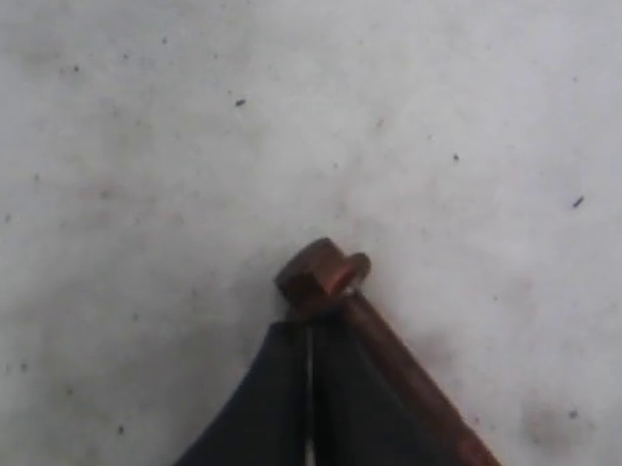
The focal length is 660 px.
**Question:** how far away is the surface at (609, 0) from the copper bolt @ (327, 274)
Give it in cm.
**Answer:** ~9.2 centimetres

**Question:** how far away is the surface at (164, 355) from the surface at (40, 187)
Give it in cm.
**Answer:** ~4.0 centimetres

**Question:** how far away is the surface at (452, 62) from the surface at (293, 285)
Give it in cm.
**Answer:** ~6.0 centimetres

**Question:** how far away is the surface at (409, 143) from the surface at (516, 7)
Give it in cm.
**Answer:** ~3.9 centimetres

**Question:** Need to know the nearer one: the copper bolt @ (327, 274) or the surface at (516, 7).
**Answer:** The closer one is the copper bolt @ (327, 274).

**Question:** Find out if the surface at (164, 355) is farther than 9 centimetres from the camera
Yes or no?
**Answer:** Yes

